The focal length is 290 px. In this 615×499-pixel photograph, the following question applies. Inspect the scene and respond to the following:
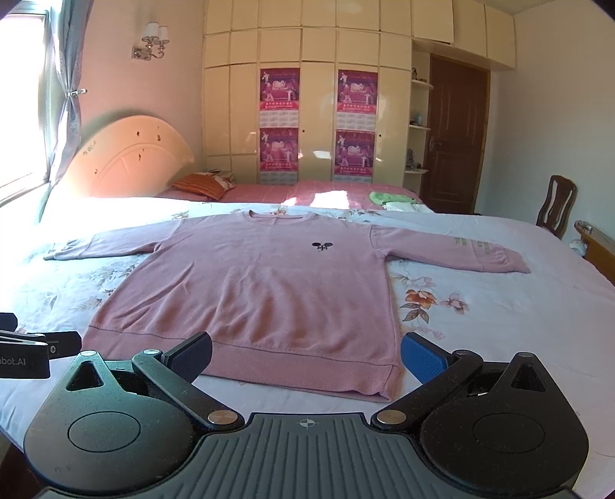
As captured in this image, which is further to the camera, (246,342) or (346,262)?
(346,262)

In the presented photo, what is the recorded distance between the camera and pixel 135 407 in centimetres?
5.3

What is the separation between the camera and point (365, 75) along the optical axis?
7.332ft

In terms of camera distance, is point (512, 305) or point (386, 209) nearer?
point (512, 305)

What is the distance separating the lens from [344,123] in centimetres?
249.4

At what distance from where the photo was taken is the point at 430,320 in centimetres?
39.7

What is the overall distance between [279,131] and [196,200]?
1.210 meters

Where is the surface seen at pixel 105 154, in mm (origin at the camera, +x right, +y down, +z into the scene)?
(-1112, -610, 1194)

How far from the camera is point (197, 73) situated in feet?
6.970

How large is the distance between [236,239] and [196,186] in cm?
151.9

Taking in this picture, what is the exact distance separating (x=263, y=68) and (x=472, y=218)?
2.427 m

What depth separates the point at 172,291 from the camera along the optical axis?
1.464 feet

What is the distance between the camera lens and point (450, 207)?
127.65 inches

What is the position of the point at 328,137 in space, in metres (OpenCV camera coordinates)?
(0.199, -1.234, 2.566)

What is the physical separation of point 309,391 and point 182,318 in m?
0.216

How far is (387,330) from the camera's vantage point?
37.7 cm

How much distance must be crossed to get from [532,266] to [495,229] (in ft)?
0.717

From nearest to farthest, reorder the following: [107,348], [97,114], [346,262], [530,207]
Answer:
[107,348] < [346,262] < [97,114] < [530,207]

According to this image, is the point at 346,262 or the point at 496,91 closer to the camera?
the point at 346,262

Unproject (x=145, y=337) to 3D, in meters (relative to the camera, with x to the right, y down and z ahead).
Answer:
(-0.225, 0.100, 0.343)

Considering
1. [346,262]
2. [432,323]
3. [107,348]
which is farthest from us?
[346,262]

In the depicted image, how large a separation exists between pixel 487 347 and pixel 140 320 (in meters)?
0.507

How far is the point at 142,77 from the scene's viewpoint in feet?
4.603
